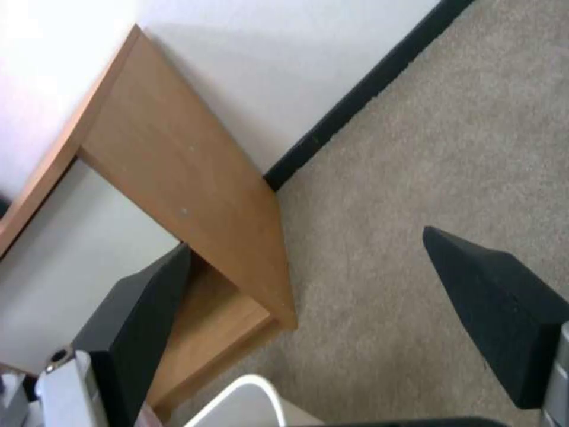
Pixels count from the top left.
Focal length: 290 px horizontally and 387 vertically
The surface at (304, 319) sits 572 millimeters from the camera.
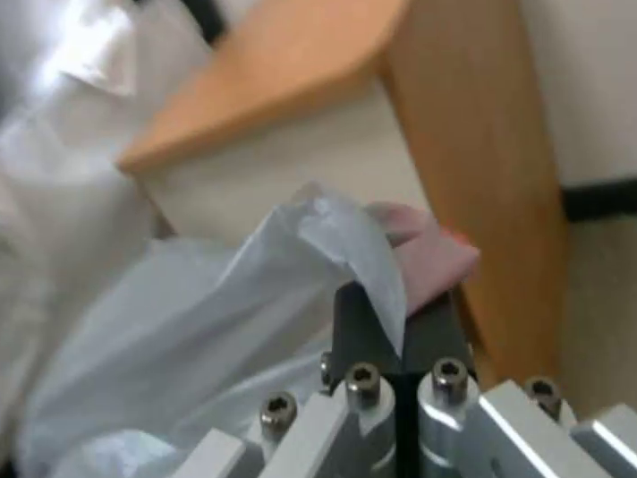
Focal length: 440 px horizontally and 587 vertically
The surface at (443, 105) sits 350 millimeters from the camera.
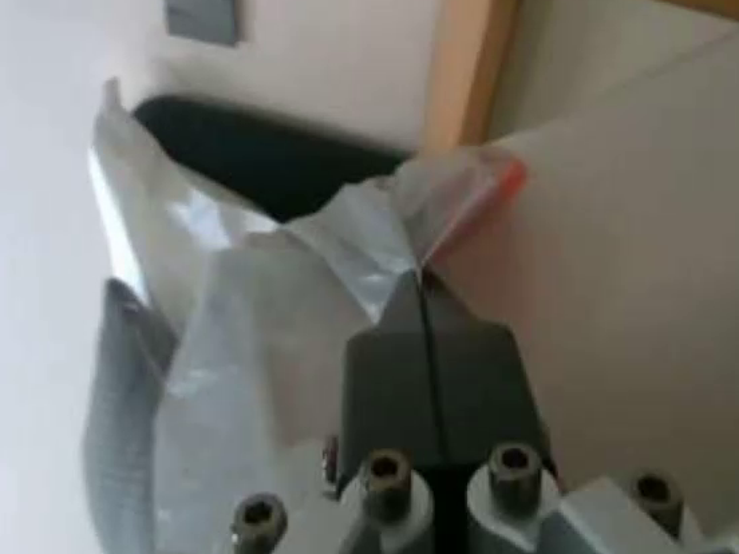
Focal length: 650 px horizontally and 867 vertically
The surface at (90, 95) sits 892 millimeters from the camera.
